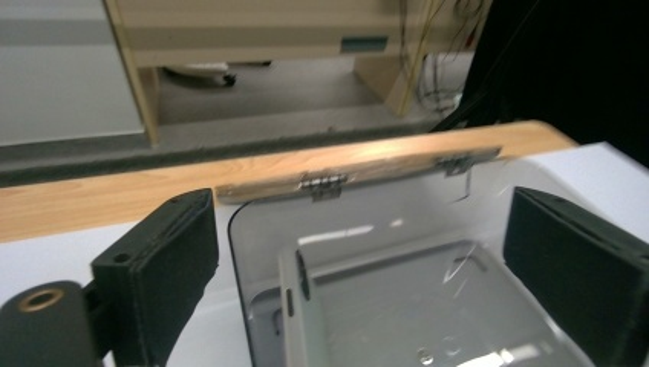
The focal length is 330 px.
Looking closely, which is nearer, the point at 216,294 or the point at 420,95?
the point at 216,294

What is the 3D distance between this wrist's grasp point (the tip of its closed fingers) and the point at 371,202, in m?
0.124

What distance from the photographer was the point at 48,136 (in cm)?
118.1

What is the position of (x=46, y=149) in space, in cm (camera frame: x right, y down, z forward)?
(-105.4, -13.1, 124.7)

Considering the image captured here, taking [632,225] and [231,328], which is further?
[632,225]

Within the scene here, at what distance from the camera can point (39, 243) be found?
0.882 ft

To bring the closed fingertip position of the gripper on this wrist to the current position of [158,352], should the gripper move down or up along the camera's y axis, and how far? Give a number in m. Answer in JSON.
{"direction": "down", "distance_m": 0.026}

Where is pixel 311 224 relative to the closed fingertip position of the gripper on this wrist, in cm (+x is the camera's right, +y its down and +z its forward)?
(-1.9, 2.0, 11.6)

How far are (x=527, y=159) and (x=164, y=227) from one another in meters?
0.465

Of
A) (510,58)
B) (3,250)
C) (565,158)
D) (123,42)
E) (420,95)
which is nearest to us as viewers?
(3,250)

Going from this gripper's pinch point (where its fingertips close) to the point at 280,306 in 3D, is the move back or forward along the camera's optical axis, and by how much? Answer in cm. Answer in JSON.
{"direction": "forward", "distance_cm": 13.6}

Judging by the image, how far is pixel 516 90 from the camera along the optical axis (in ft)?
4.215

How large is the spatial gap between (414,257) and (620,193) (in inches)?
11.67

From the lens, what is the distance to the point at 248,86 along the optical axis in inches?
70.52

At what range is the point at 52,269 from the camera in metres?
0.254

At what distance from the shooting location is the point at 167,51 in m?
1.152

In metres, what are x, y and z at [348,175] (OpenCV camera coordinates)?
(0.015, -0.006, 0.218)

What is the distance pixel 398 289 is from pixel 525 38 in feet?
3.983

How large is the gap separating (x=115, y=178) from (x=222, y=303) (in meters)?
0.213

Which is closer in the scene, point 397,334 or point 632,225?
point 397,334

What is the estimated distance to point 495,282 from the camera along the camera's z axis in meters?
0.282

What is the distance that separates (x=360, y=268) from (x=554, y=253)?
0.691 feet

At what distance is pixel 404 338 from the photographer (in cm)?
23.9

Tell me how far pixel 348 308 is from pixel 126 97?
4.094 feet

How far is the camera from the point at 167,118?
1502 millimetres

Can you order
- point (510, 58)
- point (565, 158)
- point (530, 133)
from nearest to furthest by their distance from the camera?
point (565, 158) → point (530, 133) → point (510, 58)

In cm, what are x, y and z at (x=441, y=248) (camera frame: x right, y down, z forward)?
(10.7, 6.0, 30.5)
